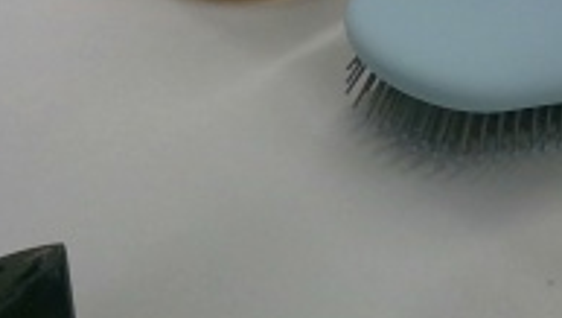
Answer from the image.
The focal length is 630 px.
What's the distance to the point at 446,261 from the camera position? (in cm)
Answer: Around 18.5 cm.
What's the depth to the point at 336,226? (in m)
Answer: Around 0.196 m.
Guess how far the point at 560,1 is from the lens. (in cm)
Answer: Around 20.9 cm.
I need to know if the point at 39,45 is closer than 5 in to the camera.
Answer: No.
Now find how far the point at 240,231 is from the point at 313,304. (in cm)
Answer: Around 3.4 cm.
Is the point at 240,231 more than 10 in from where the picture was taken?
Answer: No.
